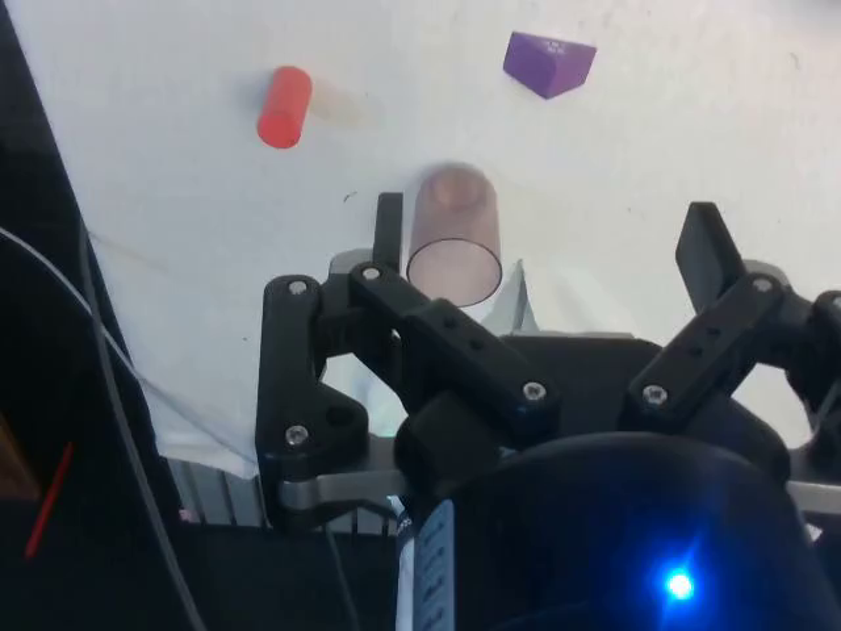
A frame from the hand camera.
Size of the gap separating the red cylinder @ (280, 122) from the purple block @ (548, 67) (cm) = 13.2 cm
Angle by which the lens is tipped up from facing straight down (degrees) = 47 deg
